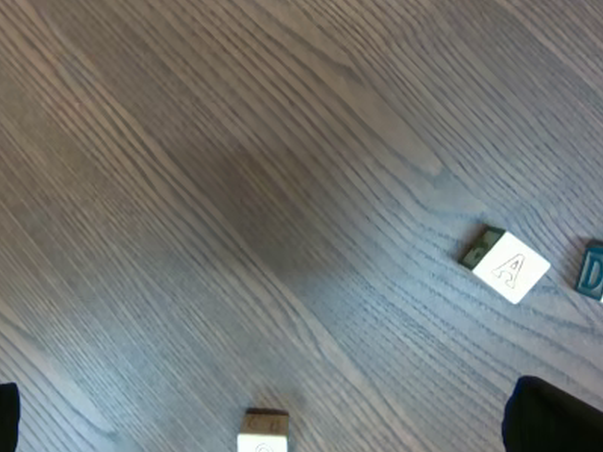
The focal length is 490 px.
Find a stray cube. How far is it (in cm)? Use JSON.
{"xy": [262, 439], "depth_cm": 30.1}
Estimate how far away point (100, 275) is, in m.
0.338
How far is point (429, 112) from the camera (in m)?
0.295
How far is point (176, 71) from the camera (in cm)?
31.7
